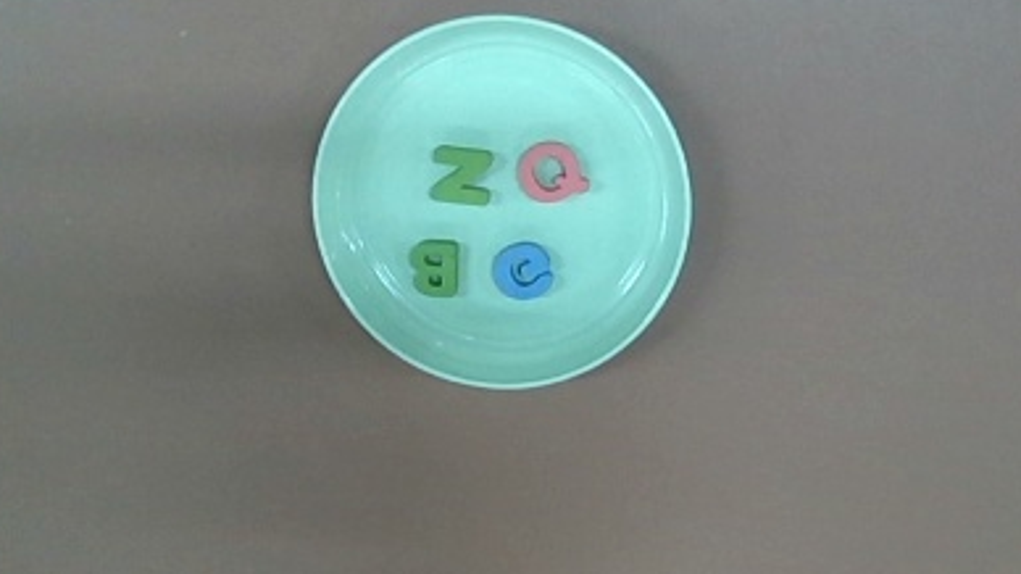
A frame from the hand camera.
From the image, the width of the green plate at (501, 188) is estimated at 19.8cm.
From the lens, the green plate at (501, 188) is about 55.2cm away.
